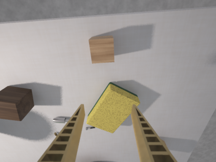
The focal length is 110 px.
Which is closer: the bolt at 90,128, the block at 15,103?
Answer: It looks like the block is nearer.
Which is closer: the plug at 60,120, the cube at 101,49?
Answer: It looks like the cube is nearer.
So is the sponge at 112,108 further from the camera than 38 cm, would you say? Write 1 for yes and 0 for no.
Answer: 0
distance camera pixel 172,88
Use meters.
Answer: Somewhere near 0.211 m.
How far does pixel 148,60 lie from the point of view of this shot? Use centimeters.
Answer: Its depth is about 18.4 cm.
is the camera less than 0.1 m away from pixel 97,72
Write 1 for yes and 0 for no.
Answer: 0
